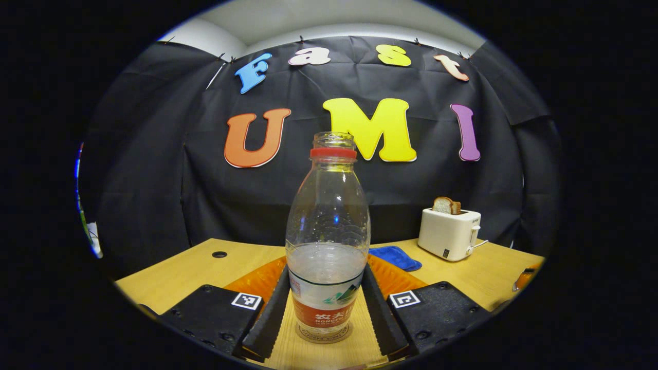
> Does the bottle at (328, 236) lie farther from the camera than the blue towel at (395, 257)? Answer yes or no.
no
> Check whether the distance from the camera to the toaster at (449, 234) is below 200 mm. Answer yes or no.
no
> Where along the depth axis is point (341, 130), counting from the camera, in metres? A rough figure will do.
0.53
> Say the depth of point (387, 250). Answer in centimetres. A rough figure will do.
42
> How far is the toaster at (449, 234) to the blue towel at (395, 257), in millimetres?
170
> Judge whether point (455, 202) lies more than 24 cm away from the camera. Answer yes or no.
yes
